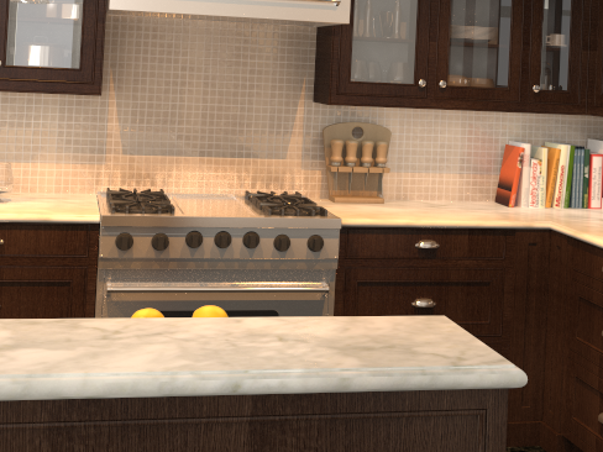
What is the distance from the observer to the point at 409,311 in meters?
4.46

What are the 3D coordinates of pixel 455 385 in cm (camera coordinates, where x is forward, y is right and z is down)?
(157, 21, 22)

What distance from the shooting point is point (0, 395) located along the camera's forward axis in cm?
144

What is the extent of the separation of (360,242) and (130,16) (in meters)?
1.38

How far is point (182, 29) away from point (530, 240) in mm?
1723

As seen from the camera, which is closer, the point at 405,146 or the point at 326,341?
the point at 326,341

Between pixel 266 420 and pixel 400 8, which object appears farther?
pixel 400 8

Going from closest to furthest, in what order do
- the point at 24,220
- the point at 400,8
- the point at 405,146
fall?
the point at 24,220 < the point at 400,8 < the point at 405,146

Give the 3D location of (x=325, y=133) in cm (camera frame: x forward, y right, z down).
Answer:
(482, 11, -40)

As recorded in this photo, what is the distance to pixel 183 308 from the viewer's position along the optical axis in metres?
4.24

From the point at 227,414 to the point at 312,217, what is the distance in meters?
2.73

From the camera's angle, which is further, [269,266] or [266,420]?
[269,266]

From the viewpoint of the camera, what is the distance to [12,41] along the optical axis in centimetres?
427

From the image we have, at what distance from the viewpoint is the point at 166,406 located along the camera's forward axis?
1.50 m

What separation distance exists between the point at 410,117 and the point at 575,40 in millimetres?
816

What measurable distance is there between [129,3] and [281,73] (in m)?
0.96

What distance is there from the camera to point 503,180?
197 inches

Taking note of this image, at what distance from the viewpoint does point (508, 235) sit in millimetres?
4487

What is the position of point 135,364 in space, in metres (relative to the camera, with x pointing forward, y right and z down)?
(1.52, -0.22, 0.18)

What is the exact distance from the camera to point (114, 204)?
13.8ft

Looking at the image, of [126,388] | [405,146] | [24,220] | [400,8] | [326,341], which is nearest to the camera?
[126,388]

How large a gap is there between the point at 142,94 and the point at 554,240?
1833 mm

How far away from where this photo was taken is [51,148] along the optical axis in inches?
183
